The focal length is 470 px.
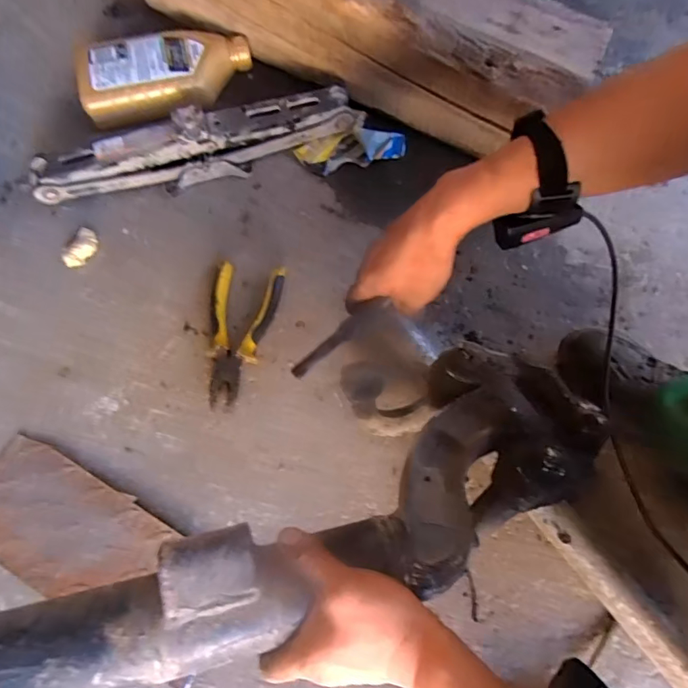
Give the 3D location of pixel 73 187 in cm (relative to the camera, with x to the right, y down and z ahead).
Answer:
(-33.7, -19.5, 58.3)

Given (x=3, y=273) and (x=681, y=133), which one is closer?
(x=681, y=133)

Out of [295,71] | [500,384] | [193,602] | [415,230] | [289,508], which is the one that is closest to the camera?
[193,602]

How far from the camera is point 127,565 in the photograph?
0.485 m

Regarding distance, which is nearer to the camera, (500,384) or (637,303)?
(500,384)

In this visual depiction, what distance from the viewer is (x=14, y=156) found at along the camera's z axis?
640 millimetres

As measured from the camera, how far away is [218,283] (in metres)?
0.572

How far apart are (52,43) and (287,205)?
446 millimetres

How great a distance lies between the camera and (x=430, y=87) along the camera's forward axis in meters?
0.586

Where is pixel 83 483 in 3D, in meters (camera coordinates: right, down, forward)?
(-0.286, 0.153, 0.513)

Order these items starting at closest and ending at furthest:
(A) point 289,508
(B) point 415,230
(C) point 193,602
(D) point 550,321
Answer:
(C) point 193,602
(B) point 415,230
(A) point 289,508
(D) point 550,321

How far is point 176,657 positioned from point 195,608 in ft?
0.111

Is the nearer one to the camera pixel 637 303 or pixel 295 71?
pixel 637 303

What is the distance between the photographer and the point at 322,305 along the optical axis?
585 mm

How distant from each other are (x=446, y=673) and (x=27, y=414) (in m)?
0.512

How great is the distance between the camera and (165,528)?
49.9cm

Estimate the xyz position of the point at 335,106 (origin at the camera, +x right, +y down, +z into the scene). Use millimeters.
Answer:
(-12, -313, 618)

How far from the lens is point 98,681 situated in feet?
0.974

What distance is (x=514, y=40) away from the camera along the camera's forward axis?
1.751ft

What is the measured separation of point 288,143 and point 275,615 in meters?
0.548

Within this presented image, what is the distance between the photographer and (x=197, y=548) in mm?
319

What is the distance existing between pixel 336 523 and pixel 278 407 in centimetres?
14.6

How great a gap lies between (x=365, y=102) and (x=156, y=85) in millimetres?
279
